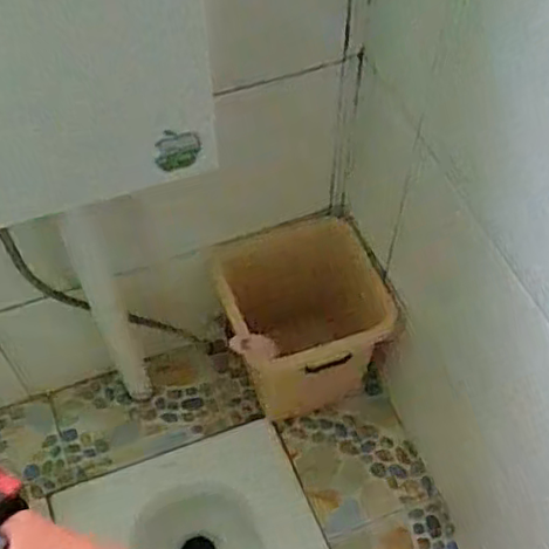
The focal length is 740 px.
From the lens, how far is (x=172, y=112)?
90.7 centimetres

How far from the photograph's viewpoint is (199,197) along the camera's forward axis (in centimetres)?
118.3

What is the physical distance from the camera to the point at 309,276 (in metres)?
1.321

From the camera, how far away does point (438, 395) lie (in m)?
1.395

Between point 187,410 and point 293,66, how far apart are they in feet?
2.183

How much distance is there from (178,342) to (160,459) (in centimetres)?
22.1

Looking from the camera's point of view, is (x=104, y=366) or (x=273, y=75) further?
(x=104, y=366)

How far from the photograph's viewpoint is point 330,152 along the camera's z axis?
1202mm

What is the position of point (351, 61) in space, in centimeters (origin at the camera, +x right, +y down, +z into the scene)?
(11.1, -30.0, 111.5)

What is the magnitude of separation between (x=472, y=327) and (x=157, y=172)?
2.260 feet

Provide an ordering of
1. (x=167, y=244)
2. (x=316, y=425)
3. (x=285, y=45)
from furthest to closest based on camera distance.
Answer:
1. (x=316, y=425)
2. (x=167, y=244)
3. (x=285, y=45)

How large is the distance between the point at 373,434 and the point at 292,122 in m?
0.589

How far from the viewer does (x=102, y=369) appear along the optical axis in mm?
1397

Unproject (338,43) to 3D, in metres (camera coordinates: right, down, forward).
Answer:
(0.090, -0.314, 1.082)

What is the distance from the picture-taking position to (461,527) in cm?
131.8

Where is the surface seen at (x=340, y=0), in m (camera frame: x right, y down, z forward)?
(0.088, -0.358, 1.047)

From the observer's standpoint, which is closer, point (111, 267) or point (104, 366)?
point (111, 267)

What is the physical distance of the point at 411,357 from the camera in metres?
1.408

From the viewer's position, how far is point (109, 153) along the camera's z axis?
3.096 ft

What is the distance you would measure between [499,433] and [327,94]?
0.683m

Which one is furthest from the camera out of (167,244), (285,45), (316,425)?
(316,425)

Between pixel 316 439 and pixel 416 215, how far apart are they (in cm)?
44.4
